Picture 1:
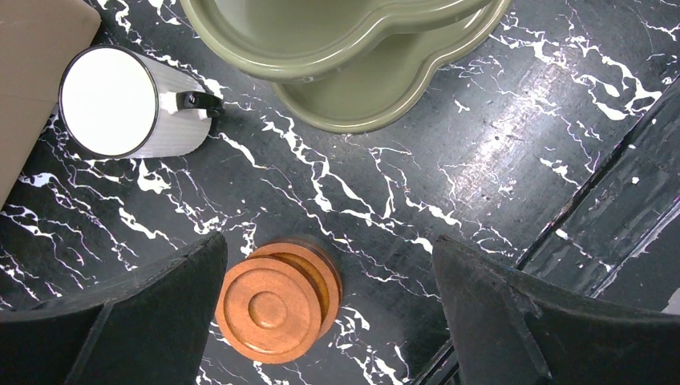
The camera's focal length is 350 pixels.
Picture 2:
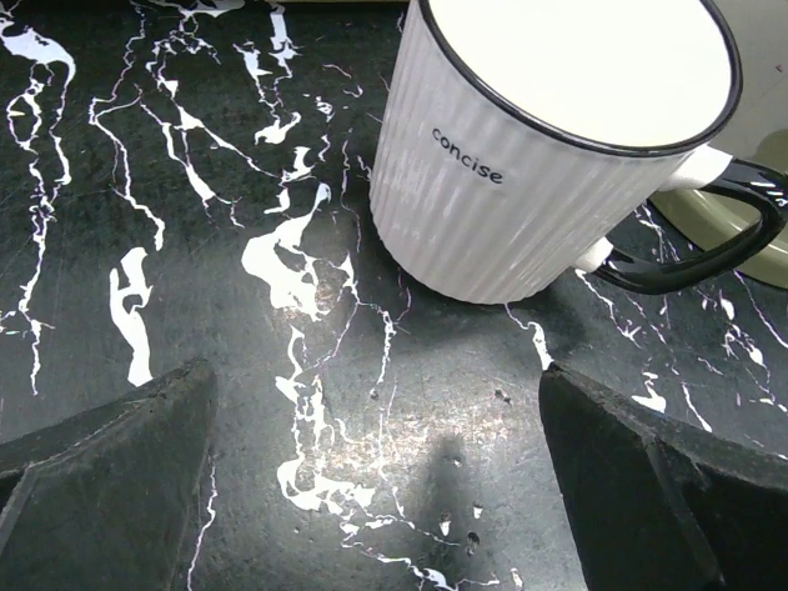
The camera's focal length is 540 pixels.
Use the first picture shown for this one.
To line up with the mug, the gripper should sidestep left.
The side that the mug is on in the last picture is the right.
